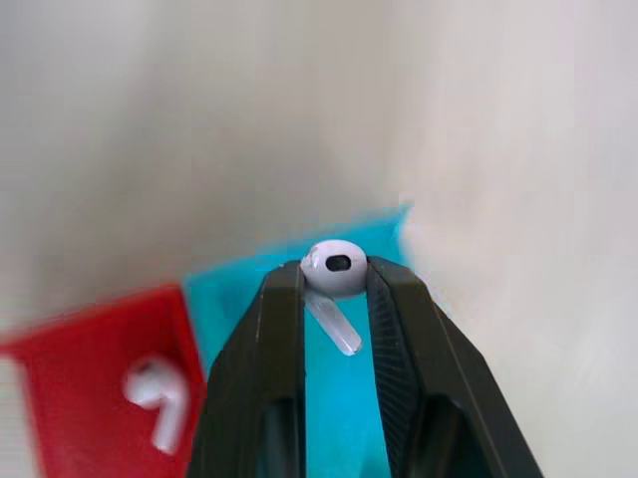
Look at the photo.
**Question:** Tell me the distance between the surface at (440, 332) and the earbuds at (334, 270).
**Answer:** 3.6cm

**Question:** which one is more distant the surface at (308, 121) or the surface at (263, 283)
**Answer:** The surface at (308, 121)

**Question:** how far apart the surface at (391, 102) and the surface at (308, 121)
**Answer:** 3.6cm

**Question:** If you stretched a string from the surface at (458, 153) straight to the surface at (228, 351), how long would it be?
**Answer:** 13.1cm

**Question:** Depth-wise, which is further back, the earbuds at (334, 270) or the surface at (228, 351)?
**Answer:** The earbuds at (334, 270)

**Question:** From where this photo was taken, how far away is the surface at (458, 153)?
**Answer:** 16.0cm

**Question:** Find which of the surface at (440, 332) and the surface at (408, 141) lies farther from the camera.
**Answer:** The surface at (408, 141)

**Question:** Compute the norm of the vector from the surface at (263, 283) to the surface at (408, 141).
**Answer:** 10.5cm

